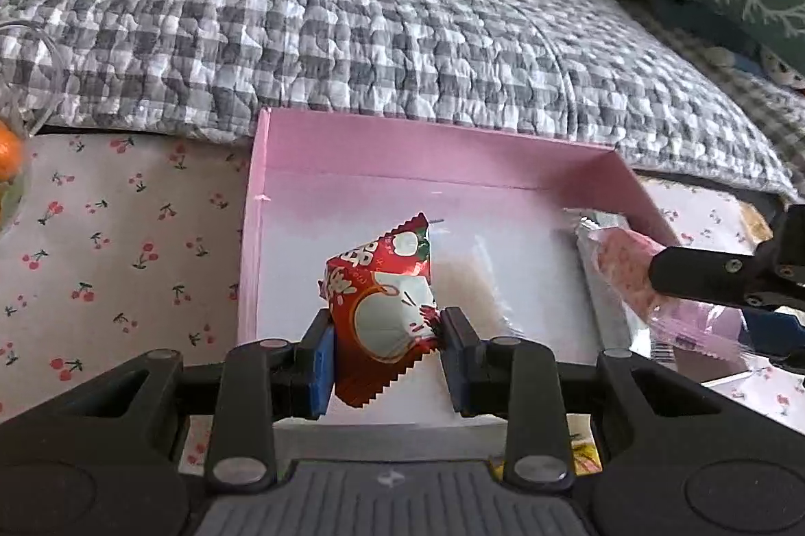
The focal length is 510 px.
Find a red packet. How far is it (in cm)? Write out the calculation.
Position in the image: (376, 288)
Opposite edges: (332, 317), (435, 304)
Size in pixels = √((435 - 332)² + (317 - 304)²) = 104 px
Real size ≈ 2.6 cm
Depth = focal length × real size / size in pixels = 510 × 2.6 / 104 = 12.8 cm
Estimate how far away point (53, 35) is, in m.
0.288
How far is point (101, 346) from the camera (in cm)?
20.7
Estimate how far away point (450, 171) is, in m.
0.336
